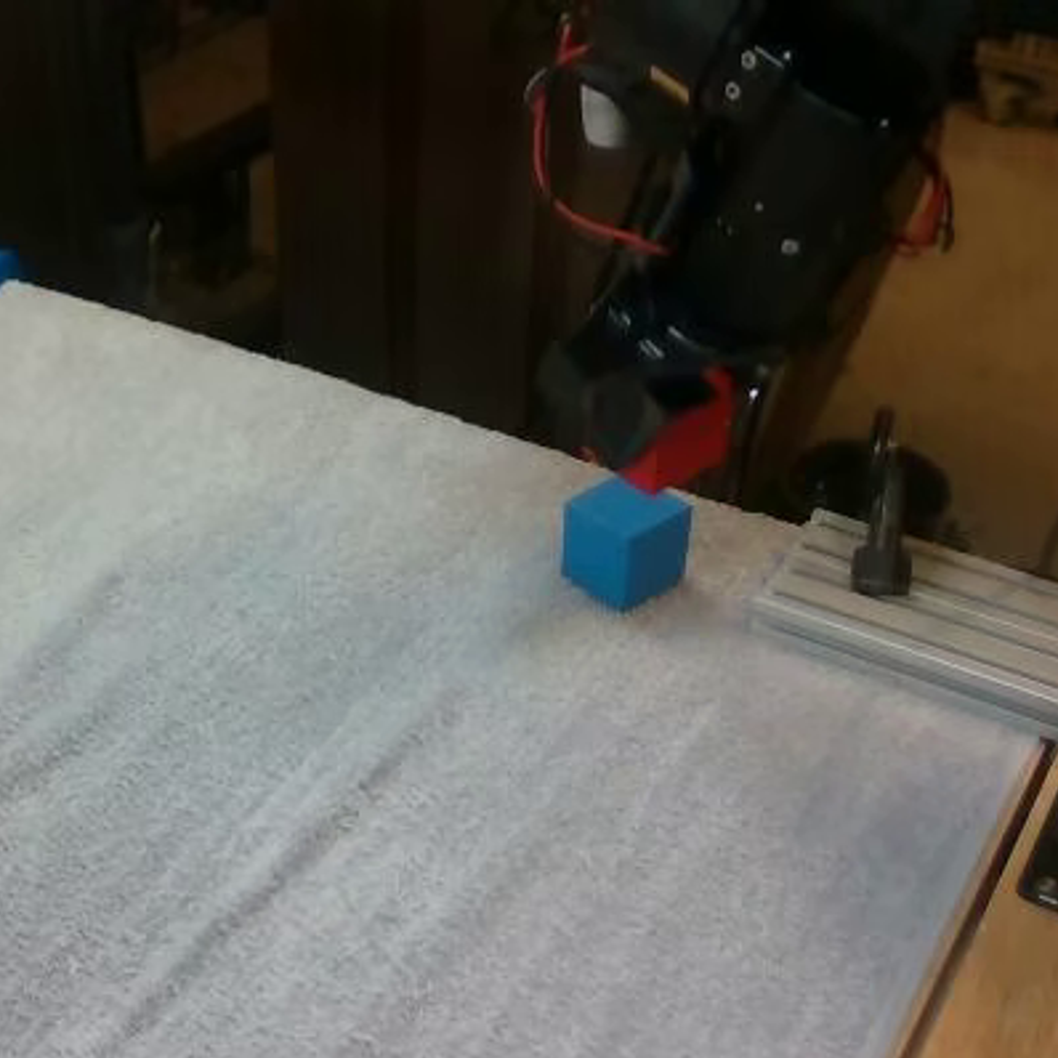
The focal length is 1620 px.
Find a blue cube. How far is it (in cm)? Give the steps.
Pixel: (626, 538)
Opposite edges: (561, 536), (687, 554)
Size in the image = √((687 − 561)² + (554 − 536)²) = 127 px
True size ≈ 5.6 cm
Distance from the camera = focal length × true size ÷ size in the image = 1620 × 5.6 ÷ 127 = 71.4 cm
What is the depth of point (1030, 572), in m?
0.70
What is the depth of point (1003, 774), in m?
0.64
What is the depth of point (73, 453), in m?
0.85
